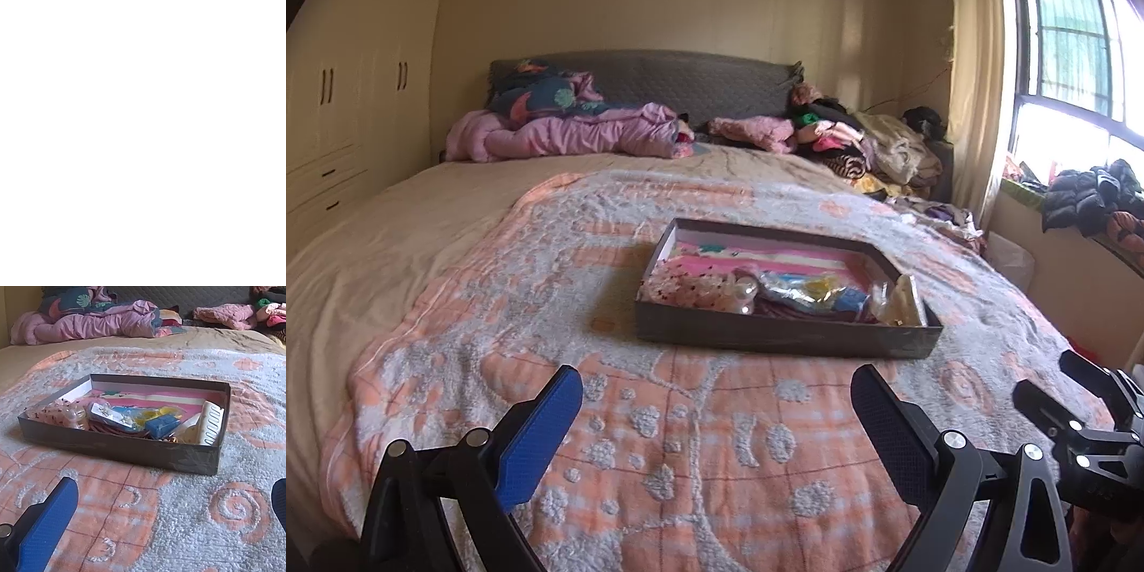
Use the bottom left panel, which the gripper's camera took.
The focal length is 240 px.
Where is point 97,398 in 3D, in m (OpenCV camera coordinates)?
(-0.093, -0.060, 0.479)

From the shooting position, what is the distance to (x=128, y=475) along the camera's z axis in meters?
0.269

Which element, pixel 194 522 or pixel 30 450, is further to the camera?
pixel 30 450

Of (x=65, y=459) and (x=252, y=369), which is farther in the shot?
(x=252, y=369)

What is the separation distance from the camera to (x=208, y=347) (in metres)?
0.952

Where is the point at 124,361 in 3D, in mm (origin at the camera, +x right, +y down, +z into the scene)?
(-61, -213, 743)

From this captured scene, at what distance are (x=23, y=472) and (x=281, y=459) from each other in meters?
0.324

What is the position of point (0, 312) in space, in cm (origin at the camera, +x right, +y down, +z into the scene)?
(-183.2, -138.8, 234.8)

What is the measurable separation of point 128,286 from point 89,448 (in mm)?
2086

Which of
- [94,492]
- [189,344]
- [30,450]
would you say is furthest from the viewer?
[189,344]

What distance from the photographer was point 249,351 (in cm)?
86.0

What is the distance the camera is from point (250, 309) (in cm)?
152.1

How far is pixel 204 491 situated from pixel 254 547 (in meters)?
0.084

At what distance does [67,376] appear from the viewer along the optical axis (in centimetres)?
63.7

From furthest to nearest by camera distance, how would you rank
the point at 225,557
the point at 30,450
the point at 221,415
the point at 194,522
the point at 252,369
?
the point at 252,369, the point at 30,450, the point at 221,415, the point at 194,522, the point at 225,557

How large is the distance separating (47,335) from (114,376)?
1.218 meters

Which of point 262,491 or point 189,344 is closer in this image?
point 262,491

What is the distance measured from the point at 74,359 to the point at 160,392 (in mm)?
483

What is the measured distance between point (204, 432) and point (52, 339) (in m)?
1.472

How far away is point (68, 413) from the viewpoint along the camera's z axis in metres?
0.333

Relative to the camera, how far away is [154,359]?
75.0 cm

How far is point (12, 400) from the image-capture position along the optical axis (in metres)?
0.513

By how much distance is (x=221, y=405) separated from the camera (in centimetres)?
41.5
